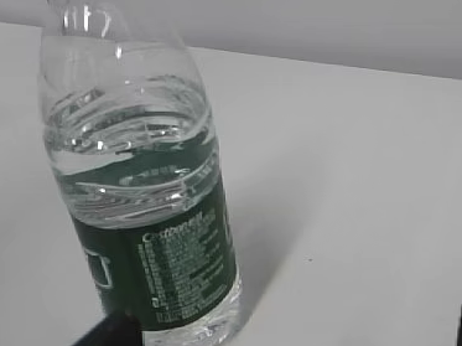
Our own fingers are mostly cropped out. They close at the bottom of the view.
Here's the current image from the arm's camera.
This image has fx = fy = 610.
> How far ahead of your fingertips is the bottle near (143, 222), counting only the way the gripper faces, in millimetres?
About 89 millimetres, forward only.
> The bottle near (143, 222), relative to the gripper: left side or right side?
Left, judging by the image.
